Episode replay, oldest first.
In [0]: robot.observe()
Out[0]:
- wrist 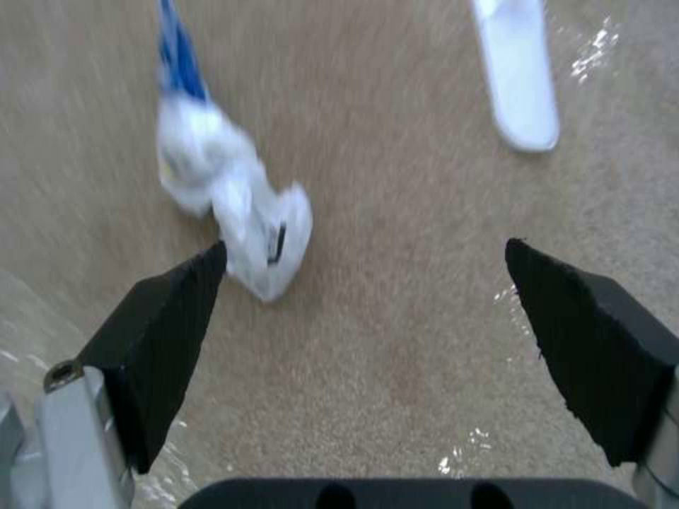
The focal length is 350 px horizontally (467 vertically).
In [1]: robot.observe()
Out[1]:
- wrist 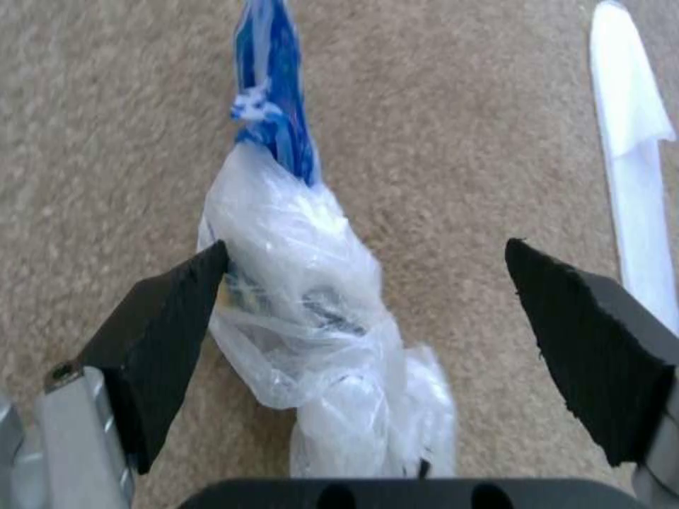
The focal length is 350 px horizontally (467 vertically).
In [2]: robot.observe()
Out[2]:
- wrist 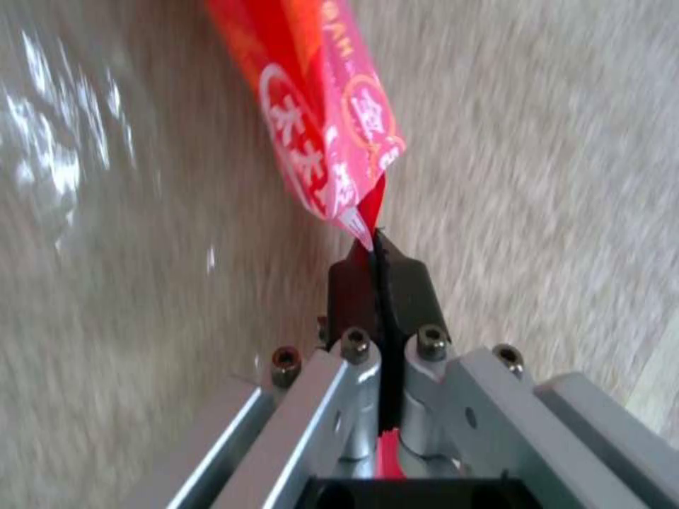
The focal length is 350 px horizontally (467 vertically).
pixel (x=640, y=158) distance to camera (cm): 23.1
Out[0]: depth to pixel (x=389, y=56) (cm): 32.9
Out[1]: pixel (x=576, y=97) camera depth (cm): 29.9
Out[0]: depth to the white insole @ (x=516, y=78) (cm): 36.1
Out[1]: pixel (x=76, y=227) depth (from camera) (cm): 12.1
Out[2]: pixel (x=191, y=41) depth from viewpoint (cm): 11.5
